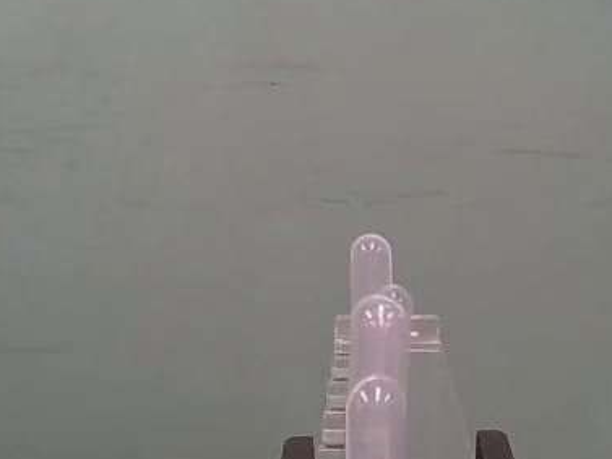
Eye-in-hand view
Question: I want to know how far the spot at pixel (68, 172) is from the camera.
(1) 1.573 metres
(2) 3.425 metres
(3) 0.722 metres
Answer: (3)

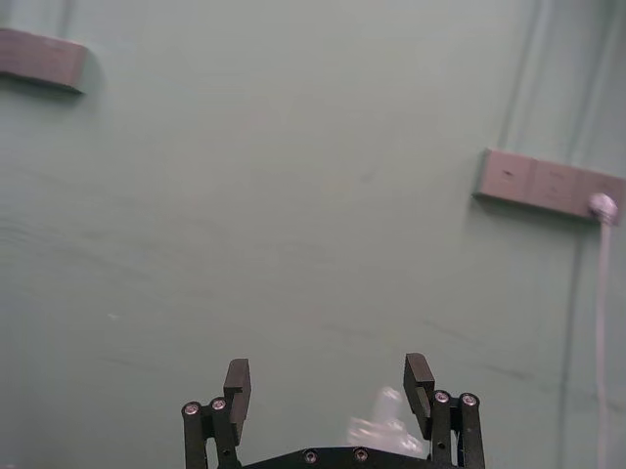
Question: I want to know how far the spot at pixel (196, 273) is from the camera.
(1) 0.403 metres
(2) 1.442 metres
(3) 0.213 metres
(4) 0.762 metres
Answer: (4)

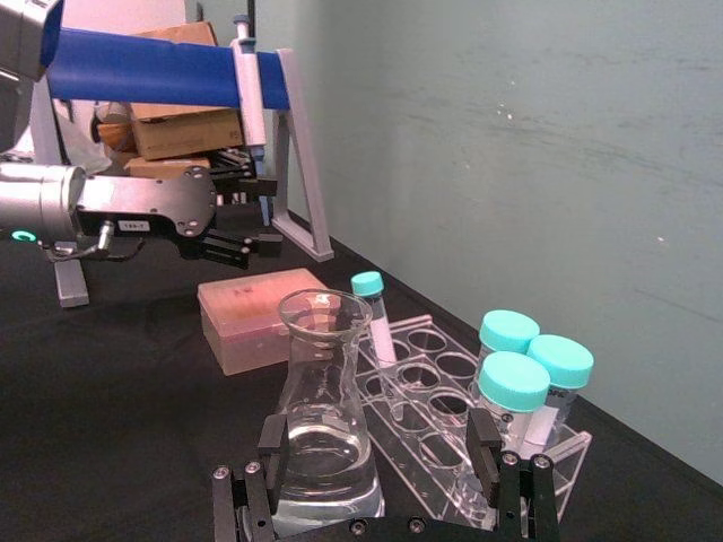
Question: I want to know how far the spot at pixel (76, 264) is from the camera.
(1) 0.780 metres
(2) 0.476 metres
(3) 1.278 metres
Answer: (2)

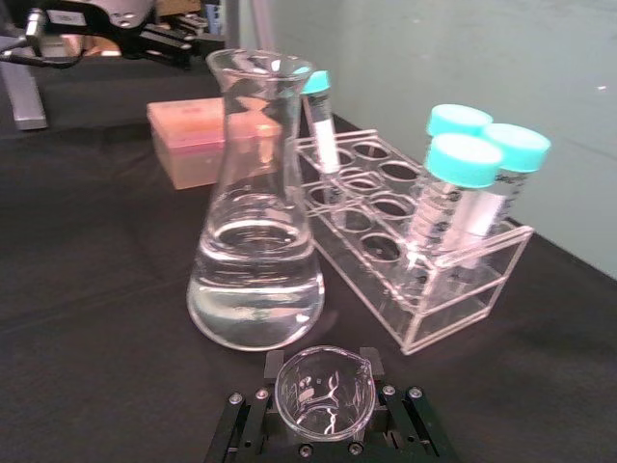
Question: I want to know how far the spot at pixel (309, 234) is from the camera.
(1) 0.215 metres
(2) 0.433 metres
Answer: (1)

